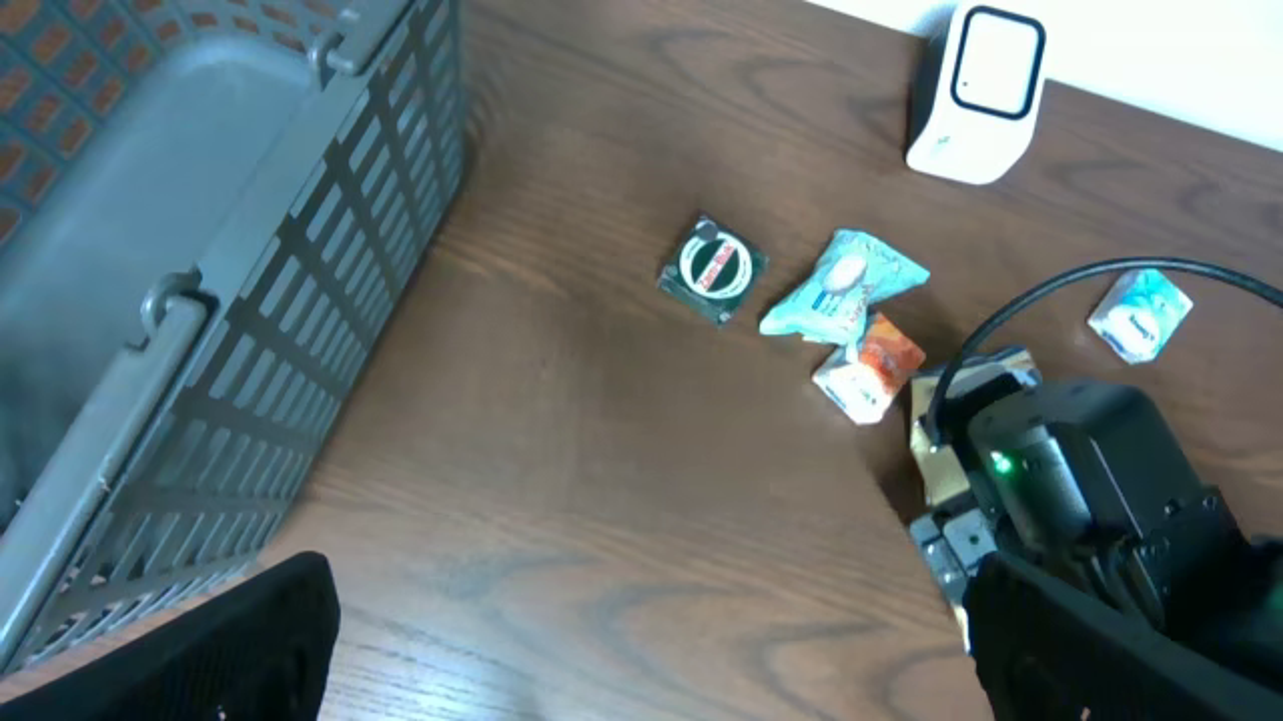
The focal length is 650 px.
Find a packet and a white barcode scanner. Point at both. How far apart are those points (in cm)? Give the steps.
Packet: at (867, 273), depth ≈ 49.4 cm
White barcode scanner: at (977, 83), depth ≈ 51.4 cm
Difference across the image ≈ 18.2 cm
Depth difference = 51.4 − 49.4 = 2.0 cm
Distance = √(difference across the image² + depth difference²) = √(18.2² + 2.0²) = 18.3 cm
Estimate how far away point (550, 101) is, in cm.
53.8
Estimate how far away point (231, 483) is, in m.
0.300
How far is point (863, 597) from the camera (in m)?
0.473
